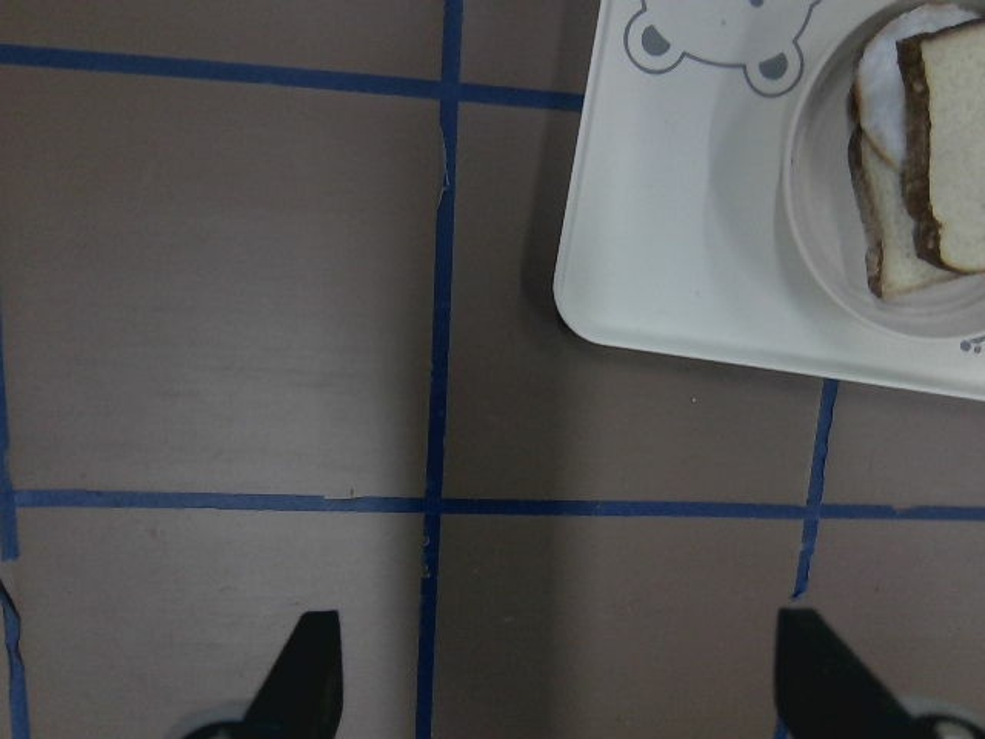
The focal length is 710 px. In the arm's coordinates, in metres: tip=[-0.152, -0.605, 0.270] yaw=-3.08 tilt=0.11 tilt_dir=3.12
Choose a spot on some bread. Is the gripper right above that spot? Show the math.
Bread: pixel (942, 65)
Going straight down, the gripper lands at: (473, 416)
Error right in the image ≈ 0.235 m
Error up in the image ≈ 0.181 m
Image right, in the arm's axes = (cos(yaw), sin(yaw)) = (cos(-3.08), sin(-3.08)) = (-0.998, -0.062)
Image up, in the arm's axes = (-sin(yaw), cos(yaw)) = (0.062, -0.998)
Move = error right * image right + error up * image up = 0.235 * (-0.998, -0.062) + 0.181 * (0.062, -0.998) = (-0.223, -0.195) m
Target = tip + move = (-0.152, -0.605) + (-0.223, -0.195) = (-0.375, -0.800) m
Distance to move = sqrt((-0.223)^2 + (-0.195)^2) = 0.296 m
Lined up (within 0.02 m)? 0.296 >= 0.02, so no
